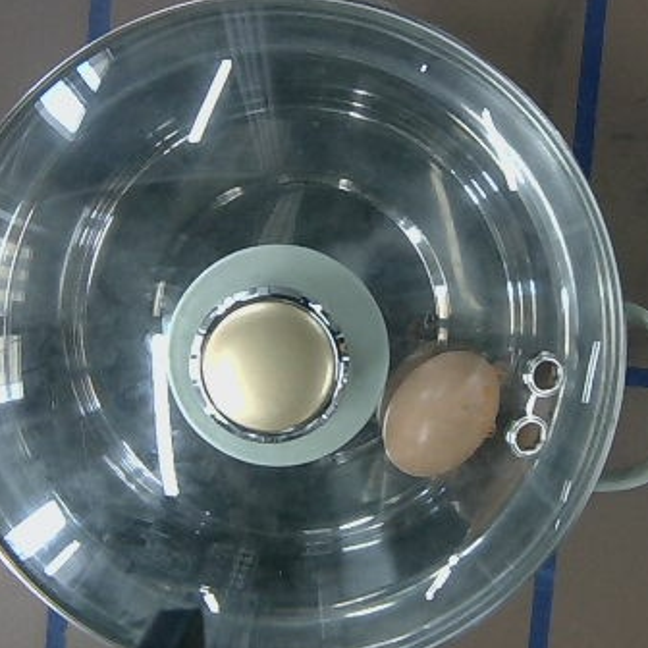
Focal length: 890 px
The breadth of the egg at (440,417) is about 4.7cm.
Of the two, the egg at (440,417) and the lid at (276,346), the one nearest the camera is the lid.
